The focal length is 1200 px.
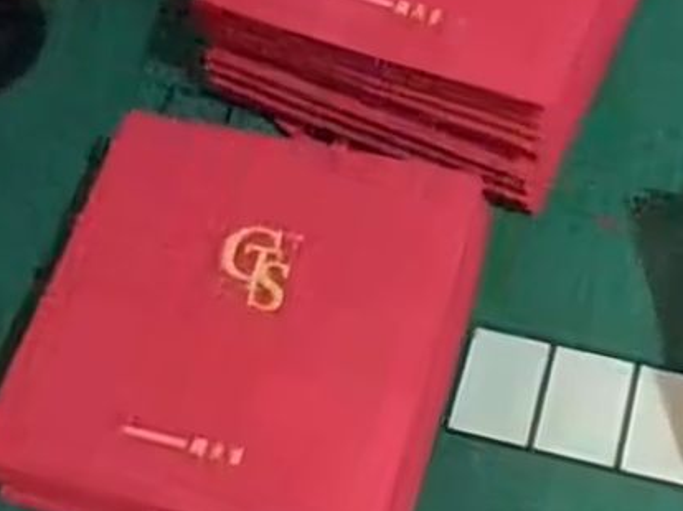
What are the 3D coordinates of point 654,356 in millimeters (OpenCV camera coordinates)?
(113, 37, 429)

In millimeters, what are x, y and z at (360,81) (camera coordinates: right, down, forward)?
(7, -64, 437)

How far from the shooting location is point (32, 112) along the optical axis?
0.518 m

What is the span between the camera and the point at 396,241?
17.09 inches

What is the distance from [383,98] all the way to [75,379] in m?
0.145

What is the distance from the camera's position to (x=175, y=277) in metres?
0.428

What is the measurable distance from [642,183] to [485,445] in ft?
0.393

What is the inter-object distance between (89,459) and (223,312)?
0.065 meters

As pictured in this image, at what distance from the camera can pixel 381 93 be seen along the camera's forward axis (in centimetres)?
43.7

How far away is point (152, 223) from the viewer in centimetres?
43.5

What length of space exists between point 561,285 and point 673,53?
11.4 centimetres

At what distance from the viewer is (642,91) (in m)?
0.471

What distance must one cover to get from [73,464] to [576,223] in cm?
19.9

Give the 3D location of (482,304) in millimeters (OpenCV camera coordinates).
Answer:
(52, 18, 443)

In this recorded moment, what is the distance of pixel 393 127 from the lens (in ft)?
1.440

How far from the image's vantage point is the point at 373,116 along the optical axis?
43.9cm

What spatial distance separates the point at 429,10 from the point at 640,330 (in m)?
0.141

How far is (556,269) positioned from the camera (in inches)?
17.58
